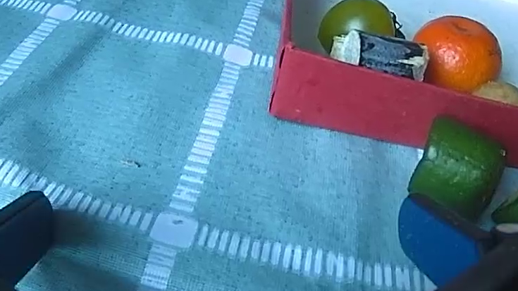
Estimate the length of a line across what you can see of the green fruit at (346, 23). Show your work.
Real size ≈ 3.4 cm
Endpoints: (319, 30), (390, 12)
Size in pixels = √((390 - 319)² + (30 - 12)²) = 73 px
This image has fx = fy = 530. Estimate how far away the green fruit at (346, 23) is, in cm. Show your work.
Depth = focal length × real size / size in pixels = 530 × 3.4 / 73 = 24.7 cm
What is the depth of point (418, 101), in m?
0.19
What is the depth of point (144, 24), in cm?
25.4
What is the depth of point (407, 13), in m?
0.30
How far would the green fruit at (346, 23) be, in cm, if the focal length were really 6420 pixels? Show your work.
Depth = focal length × real size / size in pixels = 6420 × 3.4 / 73 = 299.0 cm
